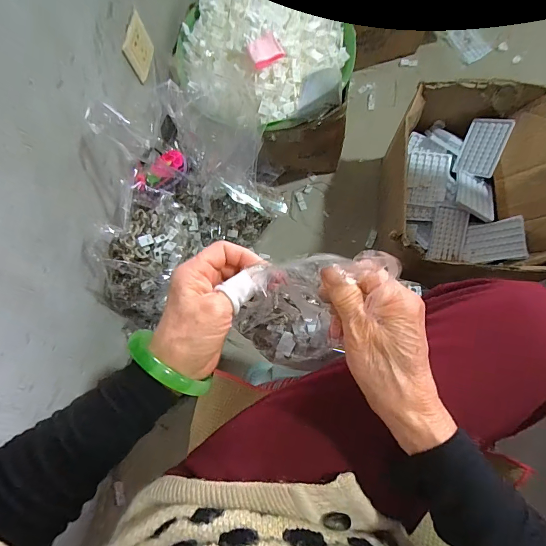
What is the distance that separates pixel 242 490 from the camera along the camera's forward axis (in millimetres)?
283

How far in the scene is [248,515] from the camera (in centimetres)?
27.2

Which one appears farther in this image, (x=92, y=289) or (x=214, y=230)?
(x=214, y=230)

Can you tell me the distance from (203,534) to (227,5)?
35.72 inches

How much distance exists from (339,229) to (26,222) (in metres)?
0.76

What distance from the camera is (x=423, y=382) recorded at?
0.22 m

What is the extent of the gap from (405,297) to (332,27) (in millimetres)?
751

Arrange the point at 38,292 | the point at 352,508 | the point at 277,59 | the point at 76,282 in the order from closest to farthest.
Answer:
the point at 352,508 → the point at 38,292 → the point at 76,282 → the point at 277,59

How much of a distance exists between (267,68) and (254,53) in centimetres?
3.6

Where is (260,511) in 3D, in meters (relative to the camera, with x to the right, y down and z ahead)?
(-0.010, 0.189, 0.276)

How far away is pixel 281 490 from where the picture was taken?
0.27 m

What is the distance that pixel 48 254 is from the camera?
1.817ft

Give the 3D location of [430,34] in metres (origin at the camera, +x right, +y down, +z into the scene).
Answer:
(0.497, -0.753, 1.100)

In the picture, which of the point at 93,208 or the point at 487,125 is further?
the point at 487,125

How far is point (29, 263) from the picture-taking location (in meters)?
0.52

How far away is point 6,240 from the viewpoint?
0.46m

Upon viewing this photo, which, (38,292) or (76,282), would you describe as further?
(76,282)

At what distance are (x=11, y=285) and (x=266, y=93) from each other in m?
0.57

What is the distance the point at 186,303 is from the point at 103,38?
56.1 cm

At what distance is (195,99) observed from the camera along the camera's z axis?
2.384 feet

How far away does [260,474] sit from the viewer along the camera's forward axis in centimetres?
28.2

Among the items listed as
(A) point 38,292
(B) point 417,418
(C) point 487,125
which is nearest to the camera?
(B) point 417,418

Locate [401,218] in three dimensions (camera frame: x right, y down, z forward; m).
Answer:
(0.260, -0.112, 0.708)
